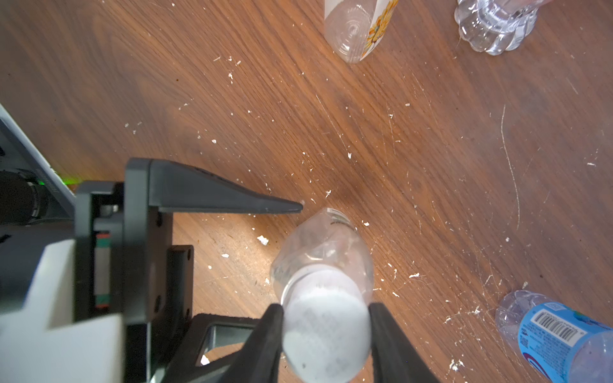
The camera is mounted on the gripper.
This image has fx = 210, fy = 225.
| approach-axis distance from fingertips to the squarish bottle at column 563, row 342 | 57 millimeters. |
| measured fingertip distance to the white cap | 12 millimeters. |
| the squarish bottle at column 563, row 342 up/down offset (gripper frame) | Down by 114 millimeters. |
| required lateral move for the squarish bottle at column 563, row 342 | Right. |
